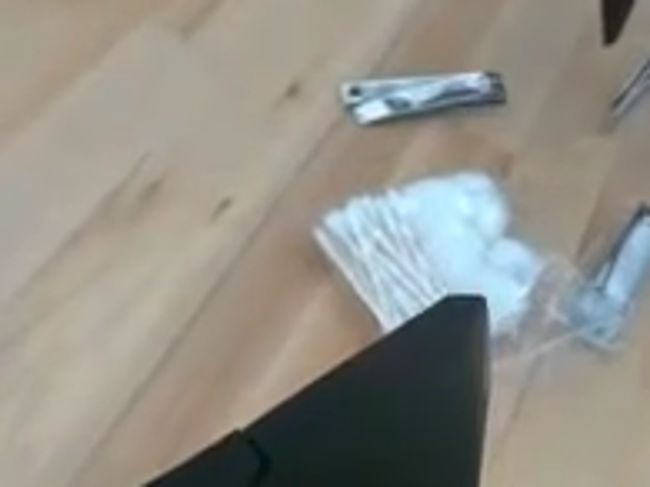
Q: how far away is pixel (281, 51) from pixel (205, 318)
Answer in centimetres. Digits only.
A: 15.1
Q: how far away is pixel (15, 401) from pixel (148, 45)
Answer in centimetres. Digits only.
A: 17.8
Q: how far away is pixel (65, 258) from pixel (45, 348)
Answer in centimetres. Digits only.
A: 3.8
